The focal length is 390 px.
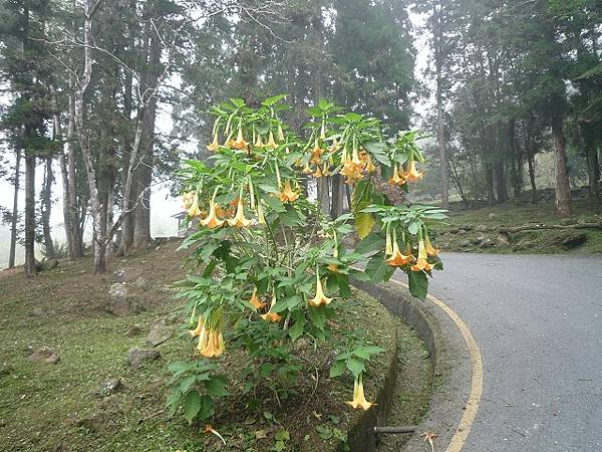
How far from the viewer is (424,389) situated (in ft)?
12.8

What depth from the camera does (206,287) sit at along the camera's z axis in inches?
93.7

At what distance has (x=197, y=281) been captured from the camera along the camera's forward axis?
7.76 ft

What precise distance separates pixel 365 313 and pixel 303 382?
87.1 inches

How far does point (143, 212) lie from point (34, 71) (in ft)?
20.1

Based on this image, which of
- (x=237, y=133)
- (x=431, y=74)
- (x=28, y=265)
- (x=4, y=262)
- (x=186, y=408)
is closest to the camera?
(x=186, y=408)

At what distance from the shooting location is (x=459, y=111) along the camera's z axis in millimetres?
22859

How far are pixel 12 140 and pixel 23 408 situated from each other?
26.6ft

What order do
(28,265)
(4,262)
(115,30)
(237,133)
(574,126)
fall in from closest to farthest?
(237,133) < (28,265) < (115,30) < (574,126) < (4,262)

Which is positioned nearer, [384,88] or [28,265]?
[28,265]

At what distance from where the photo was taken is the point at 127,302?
6145mm

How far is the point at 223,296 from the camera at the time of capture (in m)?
2.27

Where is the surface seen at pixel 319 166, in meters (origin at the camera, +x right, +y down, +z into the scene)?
(0.15, -0.47, 3.06)

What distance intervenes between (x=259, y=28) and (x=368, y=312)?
1371cm

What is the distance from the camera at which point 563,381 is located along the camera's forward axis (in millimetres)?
3447

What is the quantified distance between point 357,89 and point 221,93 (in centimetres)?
790

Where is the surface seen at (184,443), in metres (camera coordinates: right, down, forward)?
(-0.75, 1.39, 2.51)

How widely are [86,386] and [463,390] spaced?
329 centimetres

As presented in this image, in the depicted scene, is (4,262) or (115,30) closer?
(115,30)

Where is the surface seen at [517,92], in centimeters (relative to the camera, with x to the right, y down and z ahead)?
(923, -567, 1670)

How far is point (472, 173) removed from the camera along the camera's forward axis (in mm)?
25672

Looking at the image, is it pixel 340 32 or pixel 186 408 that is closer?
pixel 186 408

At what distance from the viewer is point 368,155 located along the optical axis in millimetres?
2668
